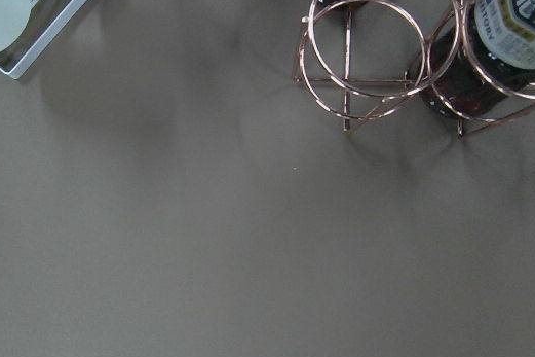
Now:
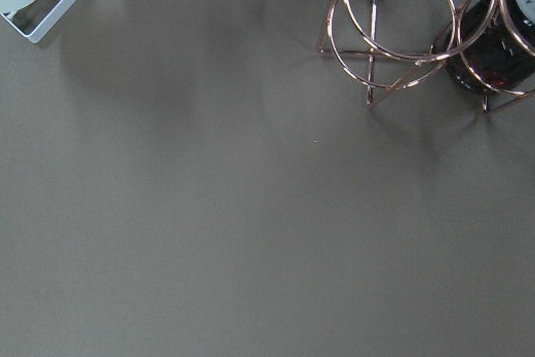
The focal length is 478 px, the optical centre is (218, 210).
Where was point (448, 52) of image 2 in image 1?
[417, 87]
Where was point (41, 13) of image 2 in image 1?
[22, 49]
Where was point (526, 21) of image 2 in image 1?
[490, 54]
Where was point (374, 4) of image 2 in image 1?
[348, 31]
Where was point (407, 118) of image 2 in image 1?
[383, 144]
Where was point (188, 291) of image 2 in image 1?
[173, 320]
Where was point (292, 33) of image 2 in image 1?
[268, 62]
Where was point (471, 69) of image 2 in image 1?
[442, 98]
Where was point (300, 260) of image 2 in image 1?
[283, 287]
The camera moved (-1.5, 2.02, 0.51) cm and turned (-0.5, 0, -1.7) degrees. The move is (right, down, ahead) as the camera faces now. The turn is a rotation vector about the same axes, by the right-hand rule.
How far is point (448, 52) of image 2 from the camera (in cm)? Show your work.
Match in image 1: (417, 87)
Lens distortion: small
Without the rotation = (417, 87) rotated by (0.5, 0, 1.7) degrees = (421, 89)
Disparity in y = 89 - 52 = 37 px
Pixels from centre = 89 - 210 = -121 px
Depth = (focal length · move down - pixels from centre · move ahead) / disparity = (478 · 2.02 - (-121) · 0.51) / 37 = (965.56 - (-61.71)) / 37 = 1027.27 / 37 = 27.8 cm
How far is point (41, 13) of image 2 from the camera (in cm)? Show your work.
Match in image 1: (22, 49)
Lens distortion: small
Without the rotation = (22, 49) rotated by (0.5, 0, 1.7) degrees = (26, 39)
Disparity in y = 39 - 13 = 26 px
Pixels from centre = 39 - 210 = -171 px
Depth = (focal length · move down - pixels from centre · move ahead) / disparity = (478 · 2.02 - (-171) · 0.51) / 26 = (965.56 - (-87.21)) / 26 = 1052.77 / 26 = 40.5 cm
